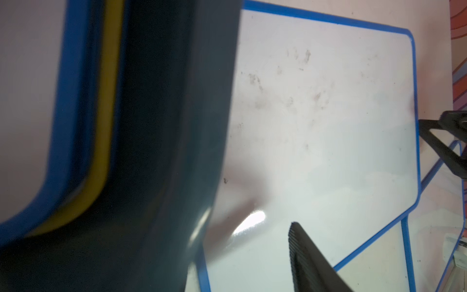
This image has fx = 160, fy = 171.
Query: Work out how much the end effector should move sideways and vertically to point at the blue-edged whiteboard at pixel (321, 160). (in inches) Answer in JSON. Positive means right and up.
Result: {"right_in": 3.2, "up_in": 0.3}
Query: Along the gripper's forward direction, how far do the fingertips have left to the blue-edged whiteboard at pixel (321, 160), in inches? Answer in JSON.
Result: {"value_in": 2.5}
